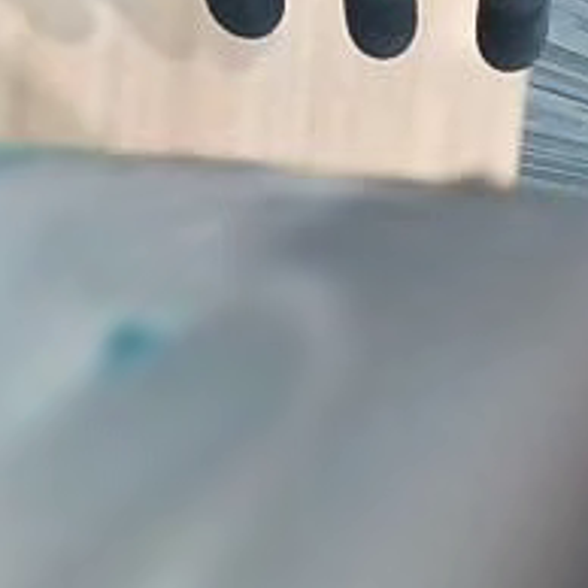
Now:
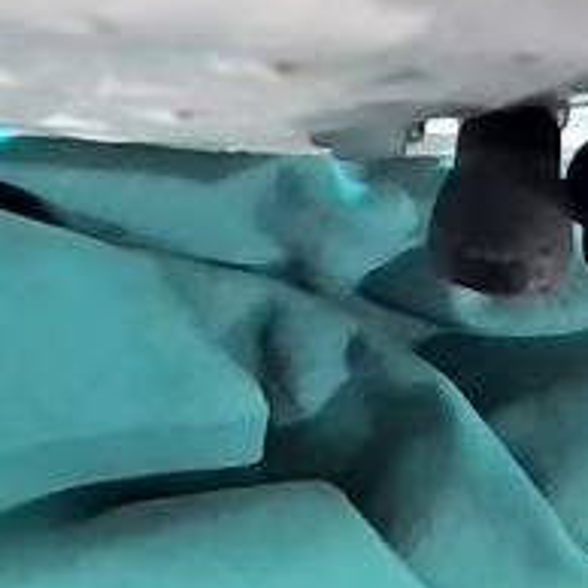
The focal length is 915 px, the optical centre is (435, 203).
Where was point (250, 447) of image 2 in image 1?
out of view
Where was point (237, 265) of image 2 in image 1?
out of view
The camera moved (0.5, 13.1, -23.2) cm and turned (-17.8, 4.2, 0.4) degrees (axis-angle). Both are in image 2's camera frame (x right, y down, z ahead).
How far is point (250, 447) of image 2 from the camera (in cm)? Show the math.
Match in image 1: out of view, so can't triangulate
Estimated depth: about 14.4 cm
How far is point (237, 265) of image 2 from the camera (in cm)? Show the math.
Match in image 1: out of view, so can't triangulate
Estimated depth: about 15.2 cm
